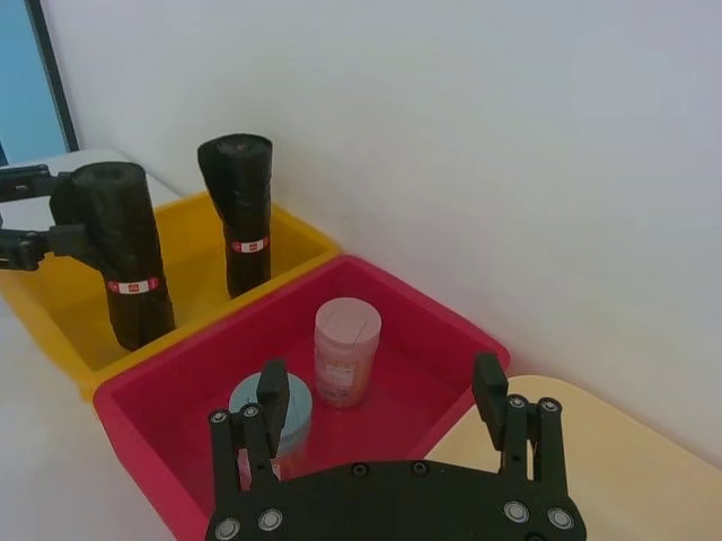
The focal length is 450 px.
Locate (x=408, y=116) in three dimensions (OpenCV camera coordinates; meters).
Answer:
(0.034, -0.115, 0.329)

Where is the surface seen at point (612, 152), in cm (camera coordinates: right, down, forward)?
(14.3, -6.8, 25.2)

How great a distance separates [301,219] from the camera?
45.7 cm

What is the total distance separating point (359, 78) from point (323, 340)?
20.4cm

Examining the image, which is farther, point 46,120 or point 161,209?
point 46,120

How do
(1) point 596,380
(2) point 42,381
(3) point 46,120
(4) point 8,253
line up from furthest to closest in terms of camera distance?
(3) point 46,120 → (2) point 42,381 → (1) point 596,380 → (4) point 8,253

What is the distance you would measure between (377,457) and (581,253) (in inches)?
8.03

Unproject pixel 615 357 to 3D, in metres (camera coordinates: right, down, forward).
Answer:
(0.171, 0.059, 0.298)

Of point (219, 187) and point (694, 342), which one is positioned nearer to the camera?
point (694, 342)

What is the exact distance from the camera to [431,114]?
317 mm

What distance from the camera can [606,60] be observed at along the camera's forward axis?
23.7 cm

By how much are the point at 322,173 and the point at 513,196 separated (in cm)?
18.4

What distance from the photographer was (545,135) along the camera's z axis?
0.27 meters

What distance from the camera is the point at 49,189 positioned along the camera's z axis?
11.80 inches

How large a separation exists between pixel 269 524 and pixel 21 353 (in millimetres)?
378

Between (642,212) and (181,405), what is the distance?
332 mm

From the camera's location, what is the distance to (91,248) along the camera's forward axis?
0.31 meters

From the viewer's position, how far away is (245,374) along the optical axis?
369 mm

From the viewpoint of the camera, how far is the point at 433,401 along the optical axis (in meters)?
0.37

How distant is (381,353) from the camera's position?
40.7cm

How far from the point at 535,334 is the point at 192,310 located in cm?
31.3

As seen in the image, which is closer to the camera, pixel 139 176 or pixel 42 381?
pixel 139 176

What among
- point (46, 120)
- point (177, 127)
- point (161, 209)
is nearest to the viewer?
point (161, 209)
